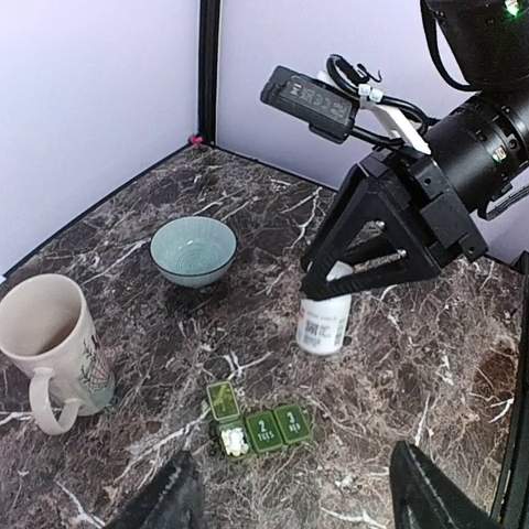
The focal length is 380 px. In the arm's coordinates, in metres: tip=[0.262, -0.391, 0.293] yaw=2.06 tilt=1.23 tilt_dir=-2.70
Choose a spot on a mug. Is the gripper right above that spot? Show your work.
Mug: at (42, 322)
Spot straight below the gripper: below the picture
Error right in the picture ≈ -0.226 m
Error up in the picture ≈ 0.160 m
Picture right, in the arm's axes = (cos(yaw), sin(yaw)) = (cos(2.06), sin(2.06)) = (-0.470, 0.883)
Picture up, in the arm's axes = (-sin(yaw), cos(yaw)) = (-0.883, -0.470)
Move = error right · picture right + error up · picture up = -0.226 · (-0.470, 0.883) + 0.160 · (-0.883, -0.470) = (-0.035, -0.275) m
Goal = tip + move = (0.262, -0.391) + (-0.035, -0.275) = (0.227, -0.666) m
Distance to move = √((-0.035)² + (-0.275)²) = 0.277 m
Lined up (within 0.02 m)? 0.277 ≥ 0.02, so no
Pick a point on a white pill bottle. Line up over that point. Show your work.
White pill bottle: at (322, 325)
Spot straight below the gripper: below the picture
Error right in the picture ≈ 0.030 m
Error up in the picture ≈ 0.121 m
Picture right, in the arm's axes = (cos(yaw), sin(yaw)) = (cos(2.06), sin(2.06)) = (-0.470, 0.883)
Picture up, in the arm's axes = (-sin(yaw), cos(yaw)) = (-0.883, -0.470)
Move = error right · picture right + error up · picture up = 0.030 · (-0.470, 0.883) + 0.121 · (-0.883, -0.470) = (-0.121, -0.030) m
Goal = tip + move = (0.262, -0.391) + (-0.121, -0.030) = (0.141, -0.421) m
Distance to move = √((-0.121)² + (-0.030)²) = 0.125 m
Lined up to begin with (within 0.02 m)? 0.125 ≥ 0.02, so no
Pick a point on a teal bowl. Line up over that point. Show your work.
Teal bowl: at (194, 248)
Spot straight below the gripper: below the picture
Error right in the picture ≈ -0.105 m
Error up in the picture ≈ 0.353 m
Picture right, in the arm's axes = (cos(yaw), sin(yaw)) = (cos(2.06), sin(2.06)) = (-0.470, 0.883)
Picture up, in the arm's axes = (-sin(yaw), cos(yaw)) = (-0.883, -0.470)
Move = error right · picture right + error up · picture up = -0.105 · (-0.470, 0.883) + 0.353 · (-0.883, -0.470) = (-0.262, -0.259) m
Goal = tip + move = (0.262, -0.391) + (-0.262, -0.259) = (0.000, -0.650) m
Distance to move = √((-0.262)² + (-0.259)²) = 0.368 m
Lined up to begin with (within 0.02 m)? 0.368 ≥ 0.02, so no
